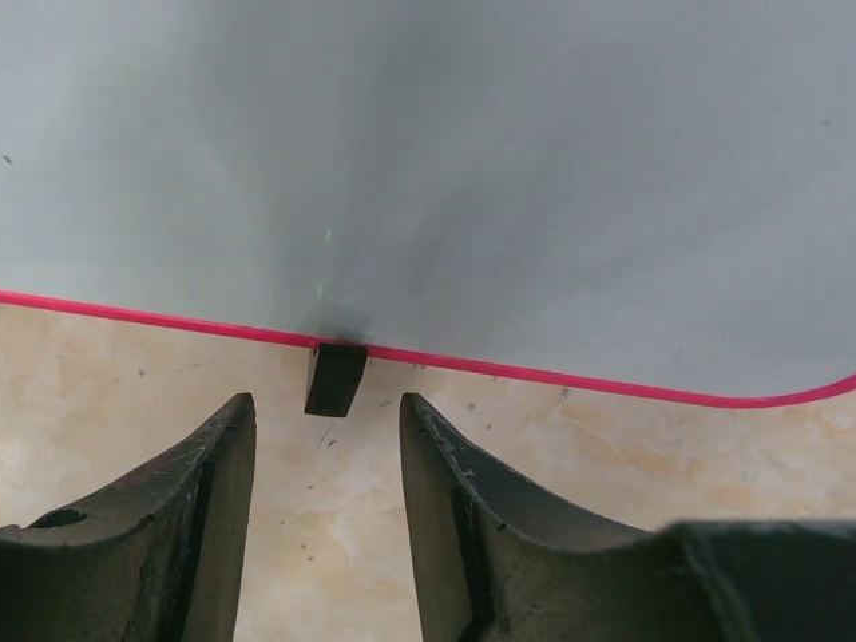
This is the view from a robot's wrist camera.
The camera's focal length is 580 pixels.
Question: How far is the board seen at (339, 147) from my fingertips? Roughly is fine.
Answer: That's about 0.08 m.

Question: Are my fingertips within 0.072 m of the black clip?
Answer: yep

